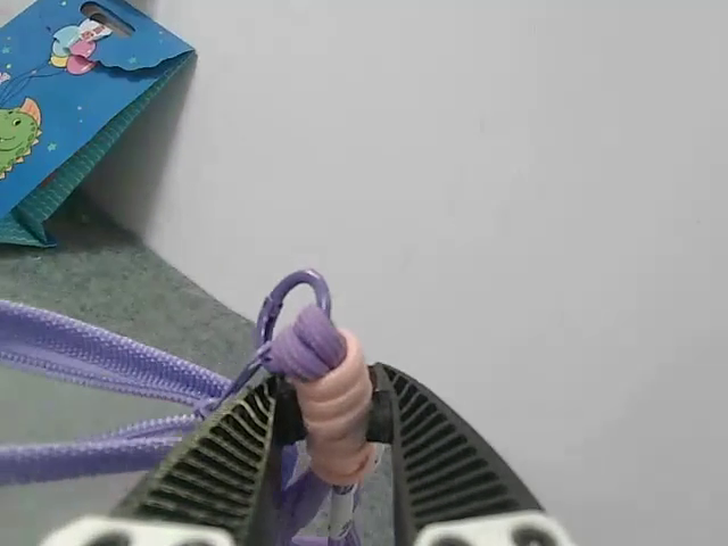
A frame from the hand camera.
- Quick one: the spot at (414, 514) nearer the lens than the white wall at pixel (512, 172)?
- Yep
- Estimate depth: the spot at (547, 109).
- Around 39.7cm.
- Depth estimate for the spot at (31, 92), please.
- Depth: 50.1cm.
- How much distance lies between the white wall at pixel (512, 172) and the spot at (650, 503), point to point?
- Around 28.7cm.
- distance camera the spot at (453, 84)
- I'd say 42.2cm.
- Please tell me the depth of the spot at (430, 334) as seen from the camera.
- It's roughly 46.5cm from the lens.
